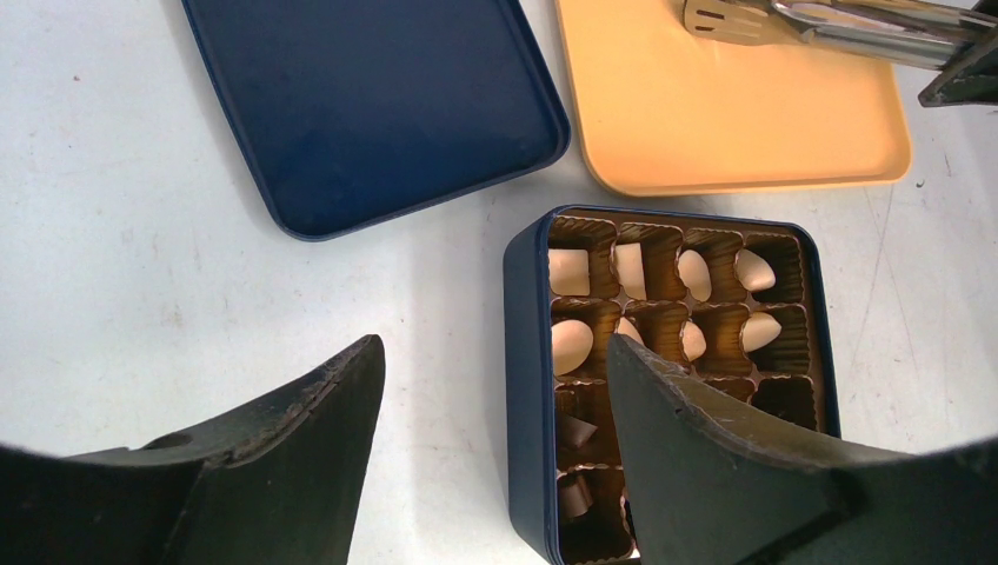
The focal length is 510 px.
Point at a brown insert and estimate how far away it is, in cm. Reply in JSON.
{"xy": [659, 308], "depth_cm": 30.1}
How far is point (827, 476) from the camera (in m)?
0.05
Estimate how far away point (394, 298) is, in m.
0.28
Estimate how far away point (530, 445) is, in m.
0.26
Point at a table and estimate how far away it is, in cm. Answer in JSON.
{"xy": [106, 234], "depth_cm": 24.2}
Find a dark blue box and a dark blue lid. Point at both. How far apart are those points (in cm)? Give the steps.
Dark blue box: at (526, 353), depth ≈ 26.4 cm
Dark blue lid: at (364, 107), depth ≈ 29.1 cm
Offset across the image ≈ 16.6 cm
Depth offset = 29.1 - 26.4 = 2.7 cm
Total distance = √(offset across the image² + depth offset²) = √(16.6² + 2.7²) = 16.8 cm
